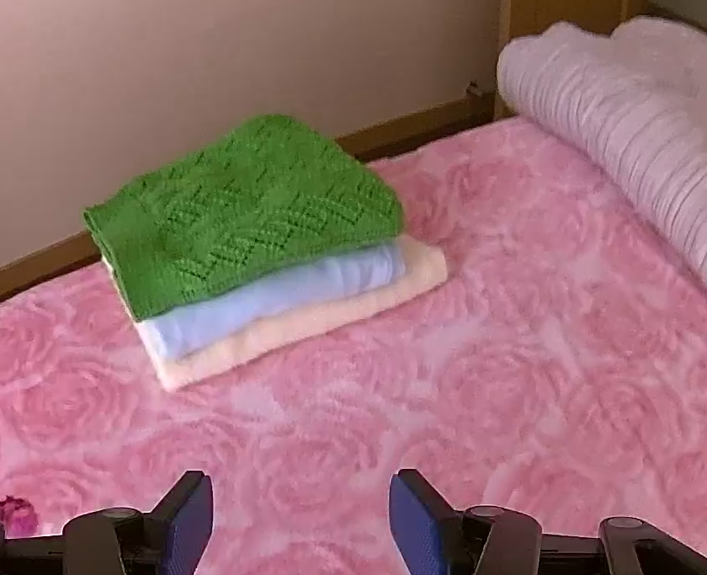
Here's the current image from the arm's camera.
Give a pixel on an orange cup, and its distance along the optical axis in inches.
I can't find the orange cup in this picture.

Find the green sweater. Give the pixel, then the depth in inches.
[241, 214], 22.9 inches

